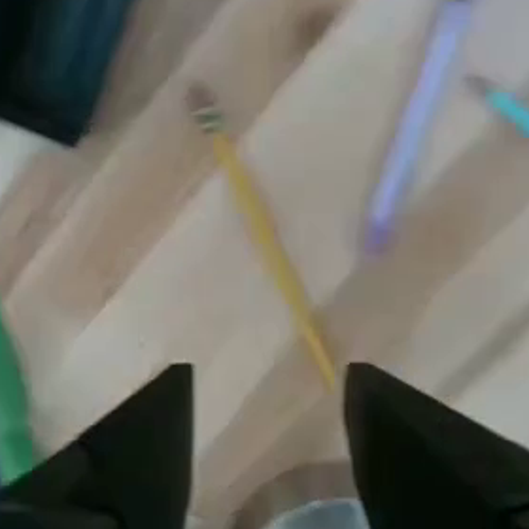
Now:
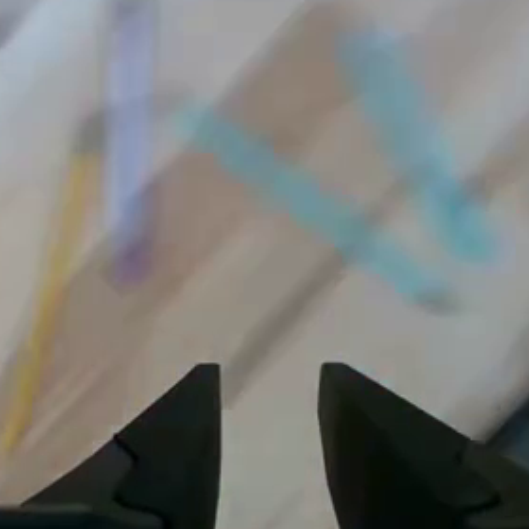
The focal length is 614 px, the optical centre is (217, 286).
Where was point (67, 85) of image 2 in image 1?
[378, 77]
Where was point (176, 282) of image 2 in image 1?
[458, 260]
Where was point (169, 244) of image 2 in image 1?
[456, 225]
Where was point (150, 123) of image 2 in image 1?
[453, 111]
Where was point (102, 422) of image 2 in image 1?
hidden
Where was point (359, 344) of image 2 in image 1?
out of view
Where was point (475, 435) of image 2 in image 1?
out of view
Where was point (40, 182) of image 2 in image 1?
[343, 170]
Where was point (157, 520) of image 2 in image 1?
on the gripper
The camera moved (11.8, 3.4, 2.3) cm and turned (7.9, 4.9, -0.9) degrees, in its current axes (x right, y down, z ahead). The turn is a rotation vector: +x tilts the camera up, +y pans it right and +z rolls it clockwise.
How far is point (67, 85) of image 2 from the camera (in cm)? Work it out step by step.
Same point in image 1: (378, 77)
Lens distortion: small
Without the rotation = (378, 77) rotated by (-7.9, -4.9, 0.9) degrees = (321, 173)
Parallax in x = 321 − 67 = 254 px
Pixels from centre = 321 − 217 = 104 px
Depth = (focal length × move right − pixels from centre × move ahead) ÷ parallax = (614 × 11.8 − 104 × 2.3) ÷ 254 = (7245.2 − 239.2) ÷ 254 = 7006 ÷ 254 = 27.6 cm
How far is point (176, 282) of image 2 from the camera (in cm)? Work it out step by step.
Same point in image 1: (458, 260)
Lens distortion: small
Without the rotation = (458, 260) rotated by (-7.9, -4.9, 0.9) degrees = (400, 348)
Parallax in x = 400 − 176 = 224 px
Pixels from centre = 400 − 217 = 183 px
Depth = (focal length × move right − pixels from centre × move ahead) ÷ parallax = (614 × 11.8 − 183 × 2.3) ÷ 224 = (7245.2 − 420.9) ÷ 224 = 6824.3 ÷ 224 = 30.5 cm
